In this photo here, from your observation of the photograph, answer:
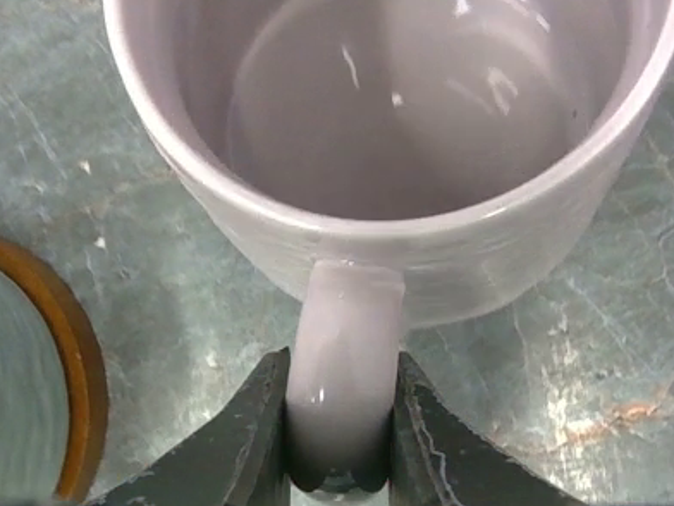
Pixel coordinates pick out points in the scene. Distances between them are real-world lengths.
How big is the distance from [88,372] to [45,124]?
0.259 feet

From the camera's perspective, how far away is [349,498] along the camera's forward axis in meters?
0.119

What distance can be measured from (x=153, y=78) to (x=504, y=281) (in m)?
0.070

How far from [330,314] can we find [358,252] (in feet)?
0.035

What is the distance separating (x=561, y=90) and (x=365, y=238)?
2.82 inches

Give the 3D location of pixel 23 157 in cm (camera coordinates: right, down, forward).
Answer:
(-9.8, -3.0, 23.4)

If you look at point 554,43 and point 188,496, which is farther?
point 554,43

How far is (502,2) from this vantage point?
0.158 m

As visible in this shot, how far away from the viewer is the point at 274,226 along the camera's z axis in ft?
0.362

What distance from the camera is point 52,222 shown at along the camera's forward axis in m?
0.230

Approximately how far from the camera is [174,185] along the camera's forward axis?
0.733 ft

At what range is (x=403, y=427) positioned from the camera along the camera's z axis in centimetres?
10.6

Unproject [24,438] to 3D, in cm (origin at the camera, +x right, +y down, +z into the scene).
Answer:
(-7.9, 4.7, 18.8)

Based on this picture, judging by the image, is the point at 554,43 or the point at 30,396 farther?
the point at 30,396

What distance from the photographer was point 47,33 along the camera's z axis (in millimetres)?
236

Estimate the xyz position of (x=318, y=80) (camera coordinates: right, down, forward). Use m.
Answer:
(-0.004, -0.039, 0.169)

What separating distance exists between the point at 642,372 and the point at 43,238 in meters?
0.178

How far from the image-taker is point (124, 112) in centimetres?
22.8

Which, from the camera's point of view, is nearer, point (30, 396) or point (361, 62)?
point (361, 62)

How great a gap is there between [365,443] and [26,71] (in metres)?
0.181

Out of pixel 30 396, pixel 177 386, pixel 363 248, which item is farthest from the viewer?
pixel 177 386

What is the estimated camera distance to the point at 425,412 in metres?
0.106

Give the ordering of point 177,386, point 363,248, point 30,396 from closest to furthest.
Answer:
point 363,248, point 30,396, point 177,386
